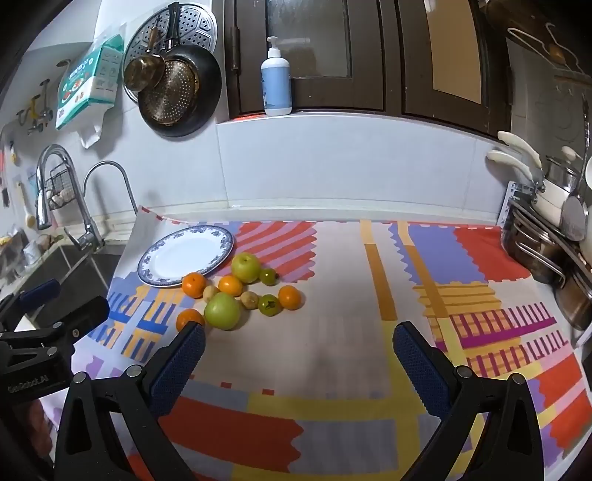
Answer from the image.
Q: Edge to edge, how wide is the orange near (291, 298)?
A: approximately 32 mm
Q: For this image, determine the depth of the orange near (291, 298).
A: approximately 309 mm
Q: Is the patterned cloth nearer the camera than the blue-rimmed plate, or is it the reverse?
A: the patterned cloth
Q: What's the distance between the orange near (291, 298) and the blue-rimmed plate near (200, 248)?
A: approximately 265 mm
